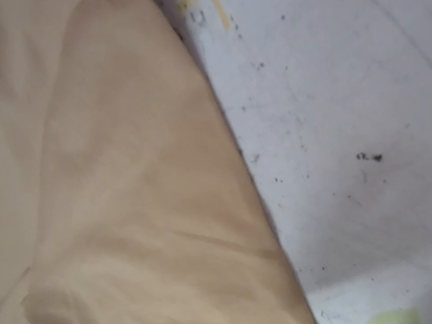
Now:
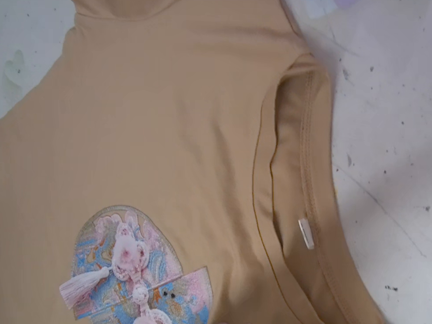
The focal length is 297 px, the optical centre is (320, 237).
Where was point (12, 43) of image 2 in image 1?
out of view
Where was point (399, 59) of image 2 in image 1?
out of view
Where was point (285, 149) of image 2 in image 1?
out of view
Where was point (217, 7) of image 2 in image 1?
out of view
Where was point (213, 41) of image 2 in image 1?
out of view
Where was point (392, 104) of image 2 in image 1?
out of view
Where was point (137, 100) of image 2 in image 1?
out of view
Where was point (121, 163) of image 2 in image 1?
out of view
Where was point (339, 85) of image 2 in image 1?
out of view
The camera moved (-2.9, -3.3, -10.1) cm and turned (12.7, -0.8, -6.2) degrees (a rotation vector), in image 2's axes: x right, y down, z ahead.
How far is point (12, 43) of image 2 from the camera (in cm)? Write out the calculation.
In image 1: out of view, so can't triangulate
Depth by eye ≈ 30.5 cm
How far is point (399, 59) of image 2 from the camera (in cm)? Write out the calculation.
In image 1: out of view, so can't triangulate
Depth by eye ≈ 19.0 cm
